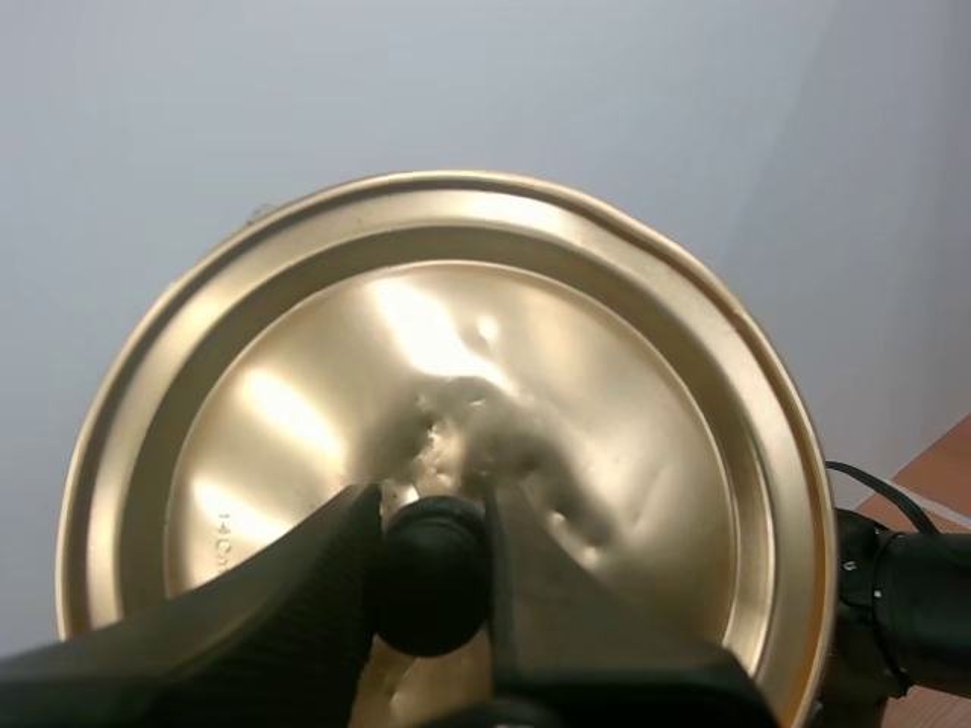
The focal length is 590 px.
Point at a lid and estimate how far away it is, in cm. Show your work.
Position in the image: (419, 334)
Endpoints: (106, 382), (823, 470)
Size in pixels = sqrt((823 - 106)^2 + (470 - 382)^2) = 722 px
True size: about 16.2 cm
Depth = focal length * true size / size in pixels = 590 * 16.2 / 722 = 13.2 cm
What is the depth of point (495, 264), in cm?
14.3
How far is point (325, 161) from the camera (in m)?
0.37
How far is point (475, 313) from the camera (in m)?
0.14
